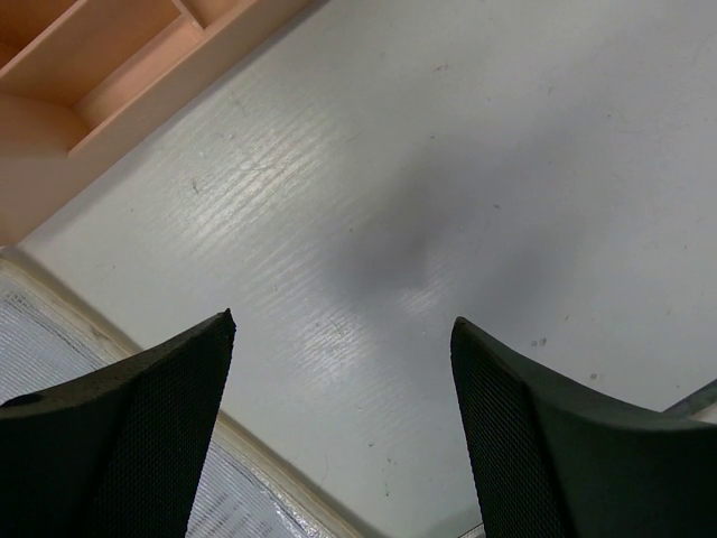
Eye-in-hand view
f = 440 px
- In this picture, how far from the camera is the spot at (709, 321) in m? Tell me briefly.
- Around 0.249 meters.
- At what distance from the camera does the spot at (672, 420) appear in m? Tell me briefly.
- Roughly 0.064 meters.
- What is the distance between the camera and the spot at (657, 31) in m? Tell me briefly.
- Somewhere near 0.217 meters.
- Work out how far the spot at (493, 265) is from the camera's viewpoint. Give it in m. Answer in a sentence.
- That's 0.244 meters.
